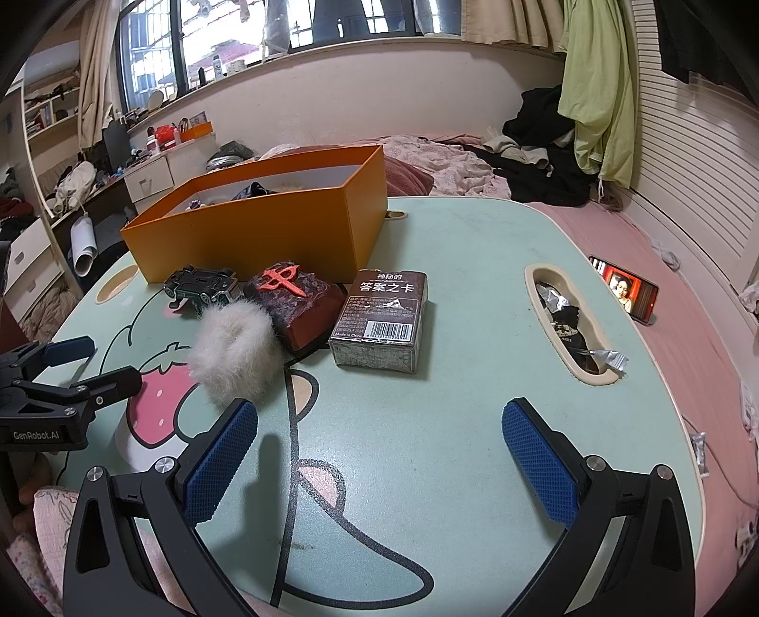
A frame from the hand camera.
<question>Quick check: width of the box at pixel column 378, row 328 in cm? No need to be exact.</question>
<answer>about 4 cm</answer>
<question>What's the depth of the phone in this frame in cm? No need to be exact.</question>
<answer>about 37 cm</answer>
